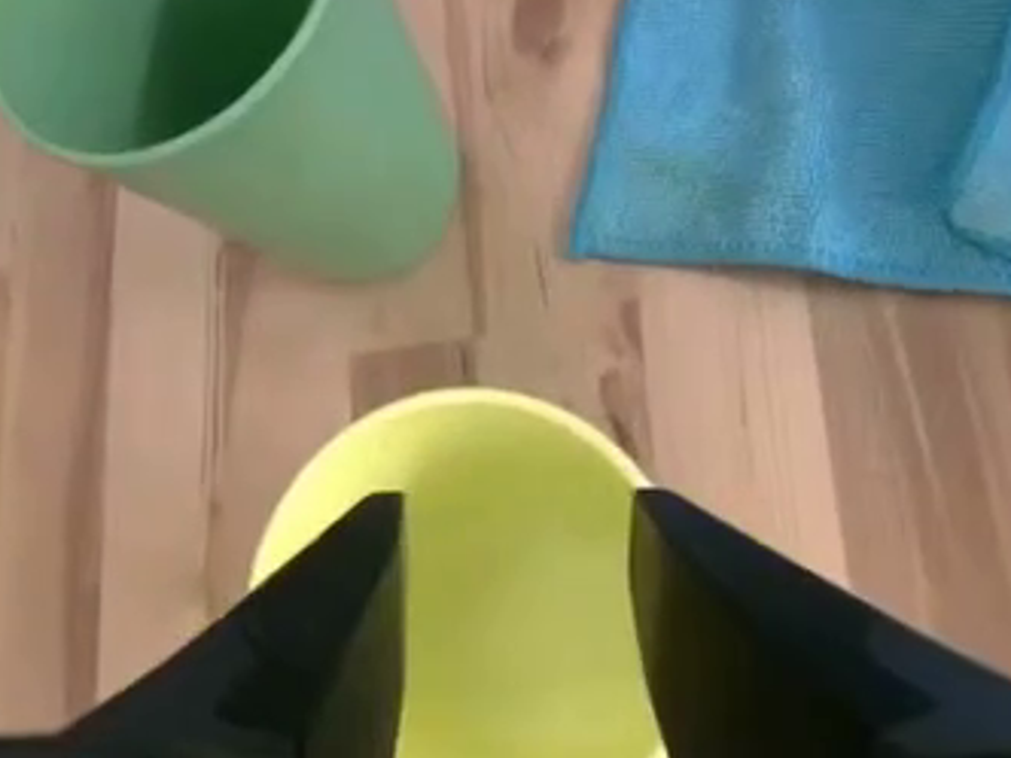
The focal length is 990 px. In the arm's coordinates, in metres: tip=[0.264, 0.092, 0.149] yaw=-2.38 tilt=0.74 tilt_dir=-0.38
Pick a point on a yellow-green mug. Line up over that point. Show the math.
Yellow-green mug: at (528, 738)
Going straight down, the gripper lands at: (698, 606)
Offset right in the image ≈ -0.042 m
Offset up in the image ≈ -0.032 m
Image right, in the arm's axes = (cos(yaw), sin(yaw)) = (cos(-2.38), sin(-2.38)) = (-0.724, -0.690)
Image up, in the arm's axes = (-sin(yaw), cos(yaw)) = (0.690, -0.724)
Move = offset right × image right + offset up × image up = -0.042 × (-0.724, -0.690) + (-0.032) × (0.690, -0.724) = (0.008, 0.052) m
Goal = tip + move = (0.264, 0.092) + (0.008, 0.052) = (0.272, 0.144) m
Length of the move = √(0.008² + 0.052²) = 0.053 m
Already lined up (within 0.02 m)? 0.053 ≥ 0.02, so no
